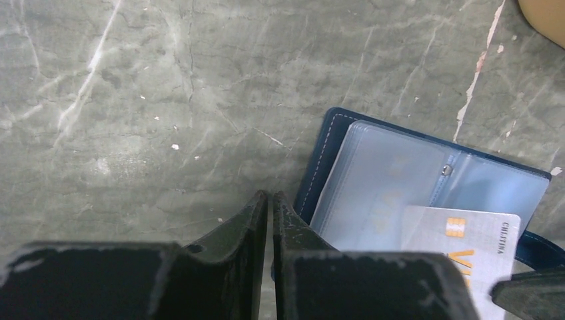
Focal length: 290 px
1. Could you estimate how far the spot at (331,265) is from the camera? Give it in cm. Just the number.
3
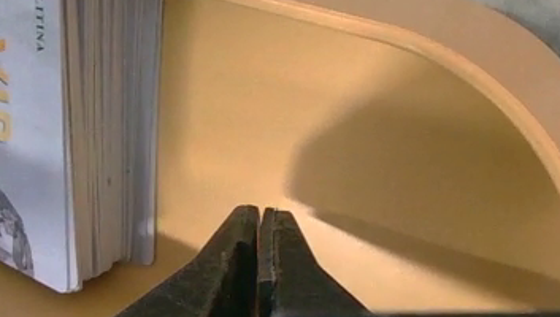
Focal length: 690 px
2. Could you estimate how far the spot at (53,110) is from the camera? Give it in cm. Just the number.
16
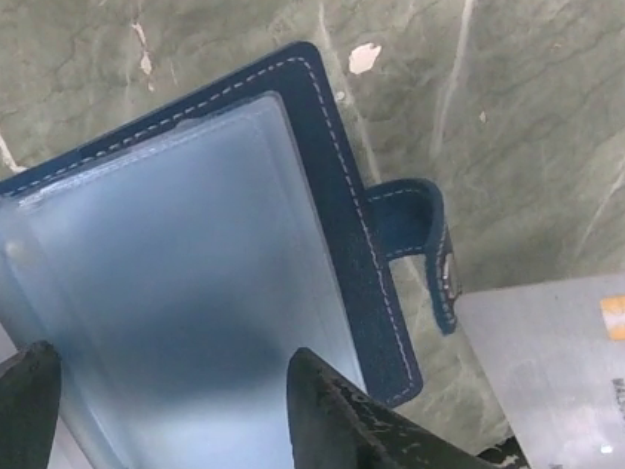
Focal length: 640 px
3. Could you estimate how far the spot at (380,165) is from the camera? Give it in cm. Just the number.
17
